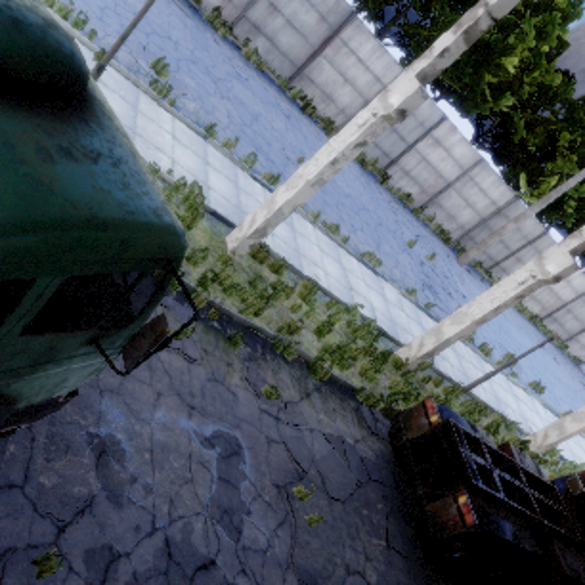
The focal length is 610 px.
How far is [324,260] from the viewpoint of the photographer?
54.5ft

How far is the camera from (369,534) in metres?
10.4

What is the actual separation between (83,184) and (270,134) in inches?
660

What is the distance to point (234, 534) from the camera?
800 cm

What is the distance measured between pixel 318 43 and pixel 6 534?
857 inches

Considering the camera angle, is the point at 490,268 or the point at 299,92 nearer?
the point at 299,92

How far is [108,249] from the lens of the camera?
360 cm

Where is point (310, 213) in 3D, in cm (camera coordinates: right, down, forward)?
(49, -218, 1747)

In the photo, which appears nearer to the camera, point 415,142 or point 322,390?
point 322,390

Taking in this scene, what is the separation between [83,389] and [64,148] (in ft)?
15.3

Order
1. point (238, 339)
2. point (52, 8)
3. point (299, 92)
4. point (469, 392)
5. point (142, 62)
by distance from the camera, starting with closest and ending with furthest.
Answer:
point (238, 339)
point (52, 8)
point (142, 62)
point (469, 392)
point (299, 92)

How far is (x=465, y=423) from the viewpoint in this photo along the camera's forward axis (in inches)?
507

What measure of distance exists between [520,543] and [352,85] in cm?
1885

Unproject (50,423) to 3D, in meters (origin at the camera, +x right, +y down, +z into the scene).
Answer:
(-2.80, 1.53, 6.91)

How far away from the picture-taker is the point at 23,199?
309 cm

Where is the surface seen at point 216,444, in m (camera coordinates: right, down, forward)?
(-1.12, 2.26, 8.85)

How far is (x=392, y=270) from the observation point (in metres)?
20.9

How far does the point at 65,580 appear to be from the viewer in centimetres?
590

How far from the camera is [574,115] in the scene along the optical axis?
33.2 meters

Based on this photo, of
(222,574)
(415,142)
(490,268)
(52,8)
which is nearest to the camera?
(222,574)

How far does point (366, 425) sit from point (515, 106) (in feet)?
78.0

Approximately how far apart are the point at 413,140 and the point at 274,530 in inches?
853

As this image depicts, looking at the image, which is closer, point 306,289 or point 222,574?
point 222,574
